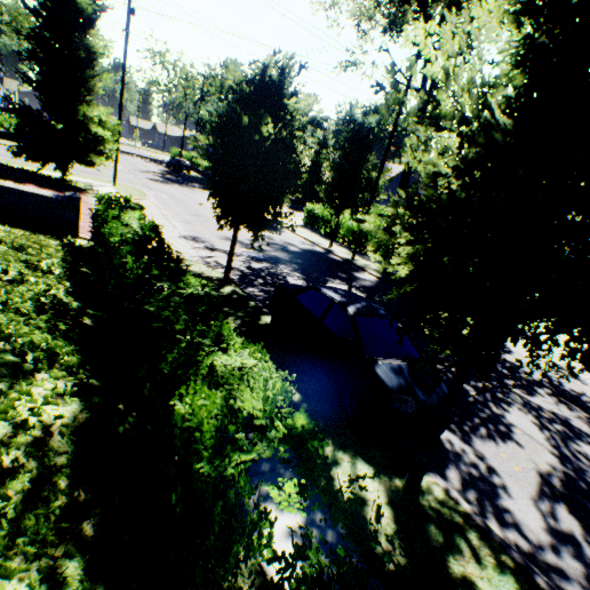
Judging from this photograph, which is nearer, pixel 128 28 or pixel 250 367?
pixel 250 367

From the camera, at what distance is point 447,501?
203 inches

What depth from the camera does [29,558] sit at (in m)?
2.67

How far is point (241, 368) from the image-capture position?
433 centimetres

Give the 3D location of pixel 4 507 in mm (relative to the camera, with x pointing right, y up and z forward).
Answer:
(-2302, -1685, 2854)

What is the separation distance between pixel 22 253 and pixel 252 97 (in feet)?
21.7

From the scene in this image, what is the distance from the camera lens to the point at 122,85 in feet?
72.5

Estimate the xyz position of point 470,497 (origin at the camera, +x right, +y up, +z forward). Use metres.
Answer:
(2.72, -3.14, 5.50)

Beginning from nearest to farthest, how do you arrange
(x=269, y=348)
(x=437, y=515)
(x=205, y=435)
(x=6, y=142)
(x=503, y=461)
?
(x=205, y=435), (x=437, y=515), (x=503, y=461), (x=269, y=348), (x=6, y=142)

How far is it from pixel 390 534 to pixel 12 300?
20.9ft

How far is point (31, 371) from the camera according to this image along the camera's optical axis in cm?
427

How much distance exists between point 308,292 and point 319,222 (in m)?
21.0

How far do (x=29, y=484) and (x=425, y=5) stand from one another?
25.0m

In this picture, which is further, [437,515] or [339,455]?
[339,455]

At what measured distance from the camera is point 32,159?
1984 cm

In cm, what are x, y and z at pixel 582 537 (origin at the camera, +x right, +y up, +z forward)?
(430, -364, 527)

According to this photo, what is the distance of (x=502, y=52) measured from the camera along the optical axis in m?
4.01

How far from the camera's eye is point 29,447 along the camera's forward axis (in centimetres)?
355

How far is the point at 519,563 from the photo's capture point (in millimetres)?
4447

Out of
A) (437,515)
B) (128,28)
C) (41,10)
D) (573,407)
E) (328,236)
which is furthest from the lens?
(328,236)

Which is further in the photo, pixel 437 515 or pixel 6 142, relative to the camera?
pixel 6 142

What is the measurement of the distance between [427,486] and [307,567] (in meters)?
3.89

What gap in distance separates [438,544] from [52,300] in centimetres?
716
